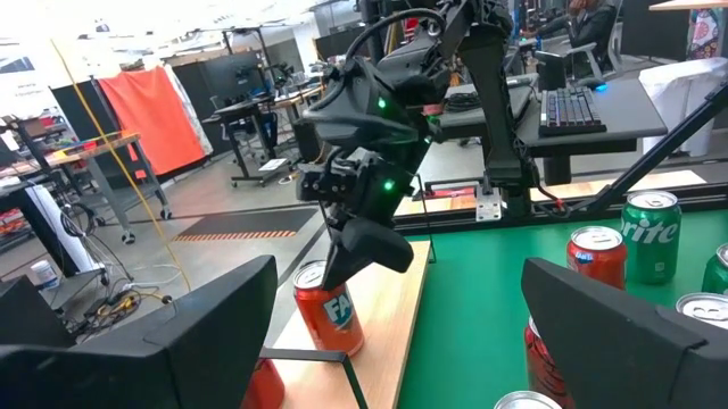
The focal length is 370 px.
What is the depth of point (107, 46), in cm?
482.8
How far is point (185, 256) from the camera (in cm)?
313.1
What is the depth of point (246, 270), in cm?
9.3
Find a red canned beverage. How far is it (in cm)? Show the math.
Pixel: (324, 306)
Edges: (304, 319), (351, 301)
Size in the image = √((351 − 304)² + (319 − 301)²) = 50 px
True size ≈ 6.2 cm
Distance = focal length × true size / size in the image = 370 × 6.2 / 50 = 45.9 cm
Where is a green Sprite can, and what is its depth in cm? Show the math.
Pixel: (651, 211)
Edges: (651, 191), (651, 283)
Size in the image = 283 − 191 = 92 px
True size ≈ 13.1 cm
Distance = focal length × true size / size in the image = 370 × 13.1 / 92 = 52.7 cm
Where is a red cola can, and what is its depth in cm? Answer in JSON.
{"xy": [547, 384], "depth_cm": 35.0}
